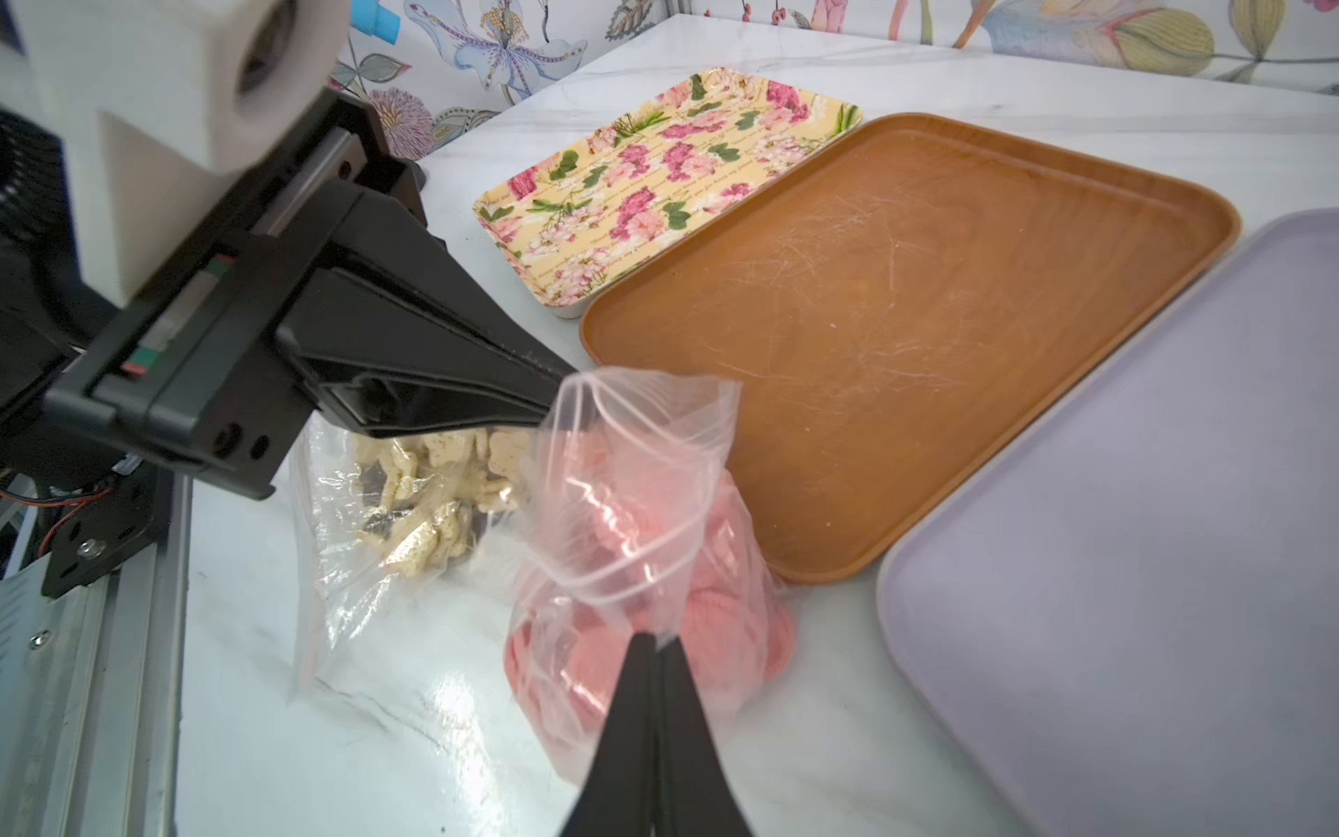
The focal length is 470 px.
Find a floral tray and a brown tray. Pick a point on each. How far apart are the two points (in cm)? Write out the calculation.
Floral tray: at (593, 210), depth ≈ 40.7 cm
Brown tray: at (927, 280), depth ≈ 27.1 cm
Difference across the image ≈ 23.0 cm
Depth difference = 40.7 - 27.1 = 13.6 cm
Distance = √(difference across the image² + depth difference²) = √(23.0² + 13.6²) = 26.7 cm
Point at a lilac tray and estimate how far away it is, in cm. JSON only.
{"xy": [1109, 602], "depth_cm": 16.3}
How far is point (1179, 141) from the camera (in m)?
0.293
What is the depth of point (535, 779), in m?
0.177
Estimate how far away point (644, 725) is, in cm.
7.0
